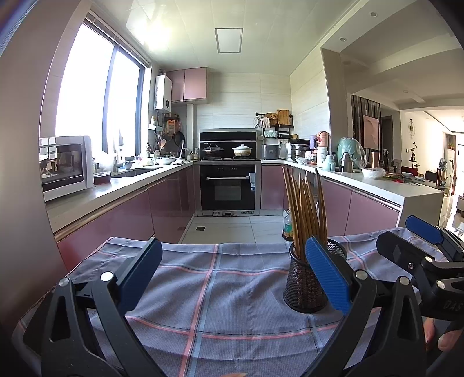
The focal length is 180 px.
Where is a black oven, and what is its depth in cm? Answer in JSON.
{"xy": [228, 188], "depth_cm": 245.9}
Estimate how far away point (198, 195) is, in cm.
246.7
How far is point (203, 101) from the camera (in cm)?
262.6
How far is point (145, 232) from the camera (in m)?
0.946
